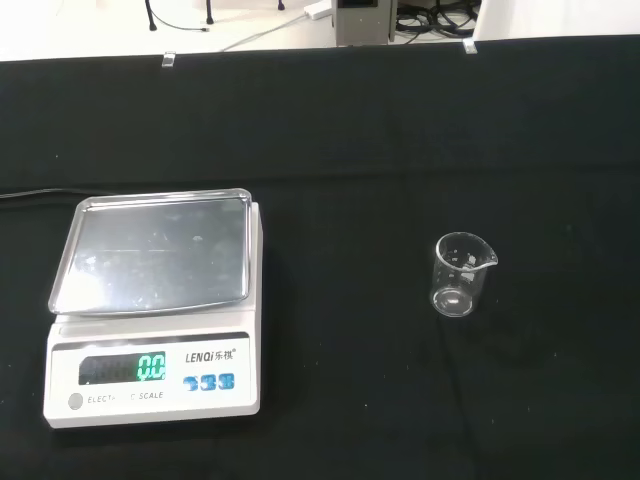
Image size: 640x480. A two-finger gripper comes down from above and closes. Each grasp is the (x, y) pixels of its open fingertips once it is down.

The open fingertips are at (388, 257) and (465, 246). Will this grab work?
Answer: No

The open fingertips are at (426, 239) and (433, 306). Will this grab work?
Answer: No

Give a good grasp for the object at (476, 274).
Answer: [[422, 261], [503, 279]]

